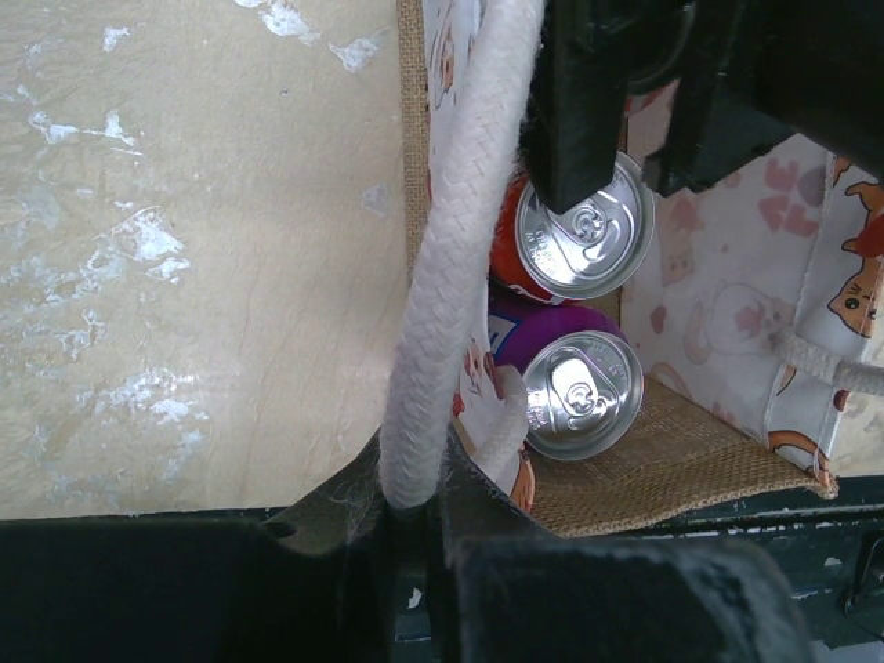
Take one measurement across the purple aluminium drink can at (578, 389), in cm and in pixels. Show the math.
Real span ≈ 6.2 cm
Opposite edges: (544, 307), (603, 449)
Apparent span = √((603 − 544)² + (449 − 307)²) = 154 px
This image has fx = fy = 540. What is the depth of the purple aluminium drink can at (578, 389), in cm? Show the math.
Distance = focal length × real span ÷ apparent span = 540 × 6.2 ÷ 154 = 21.7 cm
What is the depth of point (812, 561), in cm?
43.4
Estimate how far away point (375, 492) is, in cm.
8.9
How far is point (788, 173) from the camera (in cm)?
21.5
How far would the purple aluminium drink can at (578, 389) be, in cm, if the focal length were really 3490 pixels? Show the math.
Distance = focal length × real span ÷ apparent span = 3490 × 6.2 ÷ 154 = 140.5 cm
